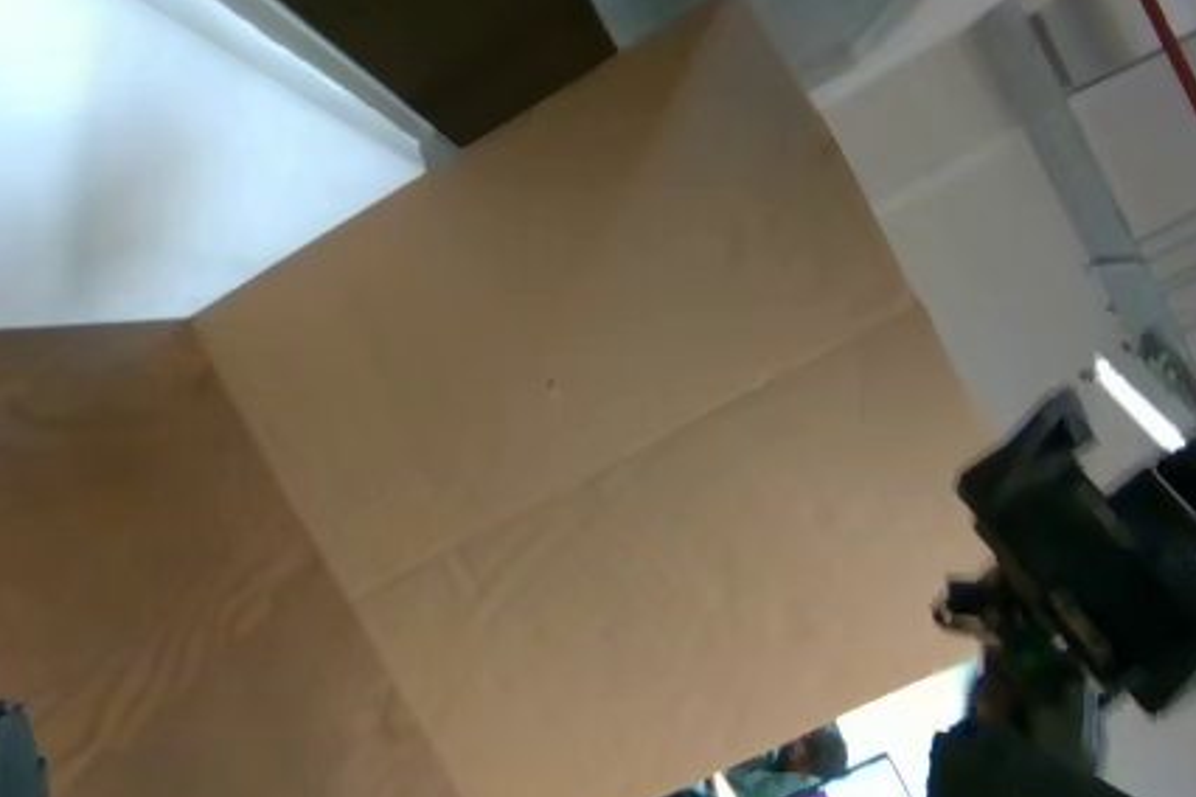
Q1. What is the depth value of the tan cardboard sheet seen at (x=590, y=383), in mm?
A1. I'd estimate 1075 mm.

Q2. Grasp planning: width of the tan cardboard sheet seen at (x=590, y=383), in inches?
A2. I'd estimate 29.6 in.

